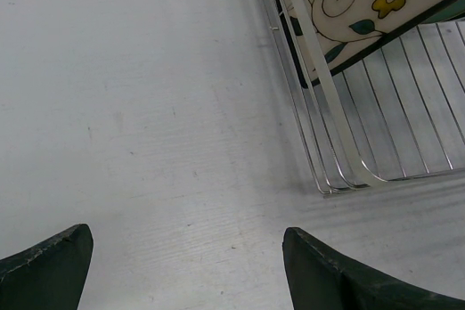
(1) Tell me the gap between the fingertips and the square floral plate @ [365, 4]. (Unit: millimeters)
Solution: ~294 mm
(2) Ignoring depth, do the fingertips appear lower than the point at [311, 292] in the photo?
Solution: no
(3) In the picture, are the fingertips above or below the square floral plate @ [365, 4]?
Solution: below
